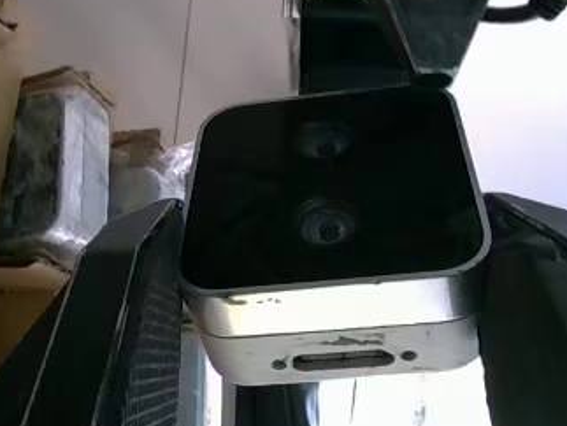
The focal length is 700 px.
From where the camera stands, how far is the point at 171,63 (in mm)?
348

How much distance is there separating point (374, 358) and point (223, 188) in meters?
0.034

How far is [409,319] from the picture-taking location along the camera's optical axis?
0.315 ft

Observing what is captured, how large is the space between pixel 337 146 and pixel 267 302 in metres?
0.027

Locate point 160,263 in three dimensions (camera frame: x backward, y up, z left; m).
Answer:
(-0.089, -0.006, 0.016)

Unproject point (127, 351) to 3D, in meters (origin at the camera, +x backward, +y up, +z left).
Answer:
(-0.068, -0.013, 0.015)

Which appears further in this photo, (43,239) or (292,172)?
(43,239)

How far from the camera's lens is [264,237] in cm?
9.8

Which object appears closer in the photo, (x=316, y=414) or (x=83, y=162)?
(x=83, y=162)

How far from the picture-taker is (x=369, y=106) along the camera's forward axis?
0.359 feet

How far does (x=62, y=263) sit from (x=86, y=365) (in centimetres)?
12.0

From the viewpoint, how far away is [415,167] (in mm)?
100

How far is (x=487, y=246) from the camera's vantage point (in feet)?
0.293

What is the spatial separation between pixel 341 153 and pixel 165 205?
0.090 feet

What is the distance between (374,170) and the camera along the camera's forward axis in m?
0.102

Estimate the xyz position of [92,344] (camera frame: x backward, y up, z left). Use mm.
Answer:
(-67, -13, 18)

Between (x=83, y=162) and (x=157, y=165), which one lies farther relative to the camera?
(x=157, y=165)

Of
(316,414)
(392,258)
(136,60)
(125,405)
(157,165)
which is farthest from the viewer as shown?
(316,414)

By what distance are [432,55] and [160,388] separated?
0.180 ft

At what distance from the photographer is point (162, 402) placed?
83 mm

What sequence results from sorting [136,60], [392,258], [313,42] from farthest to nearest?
[136,60] > [313,42] > [392,258]

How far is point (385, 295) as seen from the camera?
3.62 inches

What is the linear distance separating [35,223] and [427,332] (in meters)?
0.109
